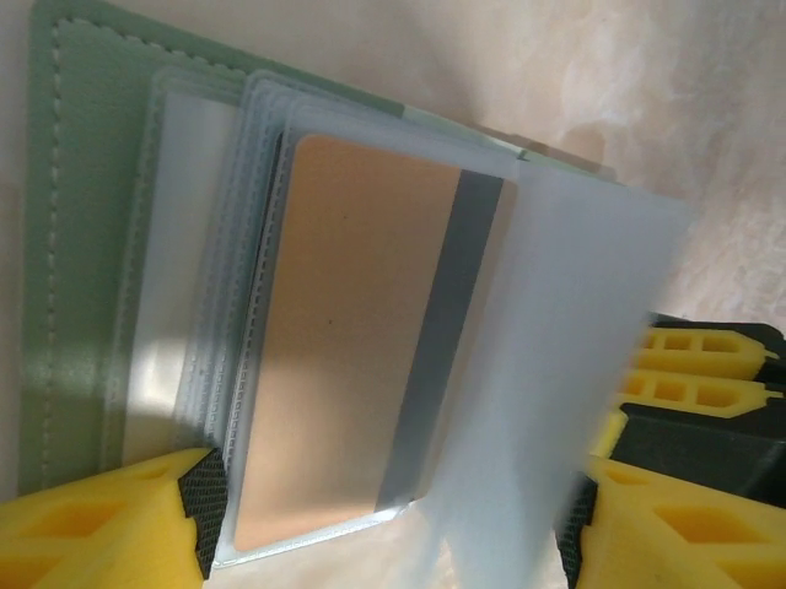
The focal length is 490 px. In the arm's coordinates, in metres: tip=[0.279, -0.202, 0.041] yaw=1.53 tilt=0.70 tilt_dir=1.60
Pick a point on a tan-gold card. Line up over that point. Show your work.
Tan-gold card: pixel (350, 356)
Going straight down, the gripper lands at: (334, 426)
Error right in the image ≈ 0.004 m
Error up in the image ≈ 0.016 m
Image right, in the arm's axes = (cos(yaw), sin(yaw)) = (cos(1.53), sin(1.53)) = (0.041, 0.999)
Image up, in the arm's axes = (-sin(yaw), cos(yaw)) = (-0.999, 0.041)
Move = error right × image right + error up × image up = 0.004 × (0.041, 0.999) + 0.016 × (-0.999, 0.041) = (-0.016, 0.005) m
Goal = tip + move = (0.279, -0.202) + (-0.016, 0.005) = (0.263, -0.197) m
Length of the move = √((-0.016)² + 0.005²) = 0.017 m
Already lined up (within 0.02 m)? 0.017 < 0.02, so yes
